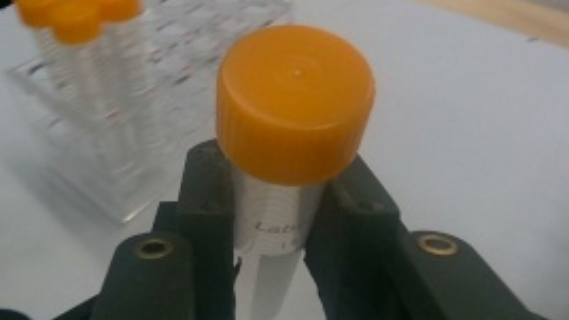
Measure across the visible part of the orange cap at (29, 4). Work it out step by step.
True span ≈ 1.7 cm
Edges: (15, 4), (54, 4)
Span in pixels = 54 − 15 = 39 px
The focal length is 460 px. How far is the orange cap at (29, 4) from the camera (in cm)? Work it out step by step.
Depth = focal length × true span ÷ span in pixels = 460 × 1.7 ÷ 39 = 20.1 cm
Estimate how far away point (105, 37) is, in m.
0.203
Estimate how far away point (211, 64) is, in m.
0.252
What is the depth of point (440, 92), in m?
0.329
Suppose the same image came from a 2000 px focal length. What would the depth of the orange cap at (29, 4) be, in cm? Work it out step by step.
Depth = focal length × true span ÷ span in pixels = 2000 × 1.7 ÷ 39 = 87.2 cm
